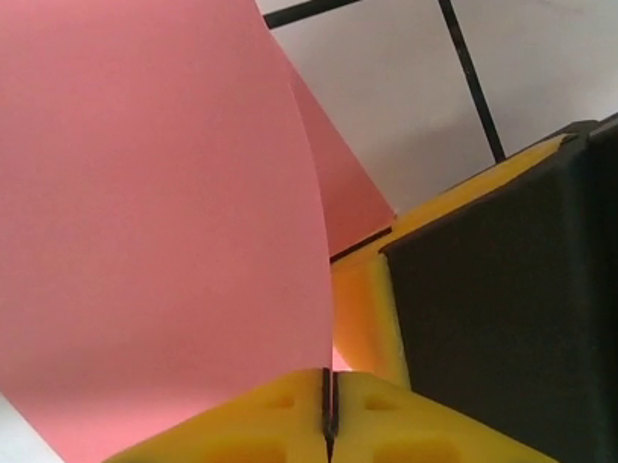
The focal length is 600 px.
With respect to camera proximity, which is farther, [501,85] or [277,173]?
[501,85]

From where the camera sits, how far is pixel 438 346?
0.342 feet

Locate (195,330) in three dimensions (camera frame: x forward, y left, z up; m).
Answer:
(0.139, 0.026, -0.022)

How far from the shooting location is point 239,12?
0.460ft

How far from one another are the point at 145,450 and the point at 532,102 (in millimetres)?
148

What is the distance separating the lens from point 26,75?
127 millimetres

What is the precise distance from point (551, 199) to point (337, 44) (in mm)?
82

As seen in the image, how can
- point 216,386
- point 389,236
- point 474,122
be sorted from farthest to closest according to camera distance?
point 474,122
point 216,386
point 389,236

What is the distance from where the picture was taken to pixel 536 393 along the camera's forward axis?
97 mm

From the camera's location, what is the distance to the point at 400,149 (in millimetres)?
159

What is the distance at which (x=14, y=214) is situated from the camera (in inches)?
5.04

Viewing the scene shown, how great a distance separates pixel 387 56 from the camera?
0.16m

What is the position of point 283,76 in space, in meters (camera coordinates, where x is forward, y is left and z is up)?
(0.143, 0.006, 0.037)

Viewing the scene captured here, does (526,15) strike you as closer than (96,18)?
No

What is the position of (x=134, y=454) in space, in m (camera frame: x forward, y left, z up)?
(0.069, 0.019, -0.025)

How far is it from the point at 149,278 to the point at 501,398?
0.08 m

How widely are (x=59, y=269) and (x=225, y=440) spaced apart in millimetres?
75

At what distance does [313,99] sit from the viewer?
15.0 centimetres

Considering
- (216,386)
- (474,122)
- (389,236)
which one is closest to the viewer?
(389,236)

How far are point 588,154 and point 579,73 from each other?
0.355ft

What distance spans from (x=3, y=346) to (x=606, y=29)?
0.19 meters

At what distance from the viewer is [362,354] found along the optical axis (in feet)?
0.41

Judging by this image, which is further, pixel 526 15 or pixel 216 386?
pixel 526 15
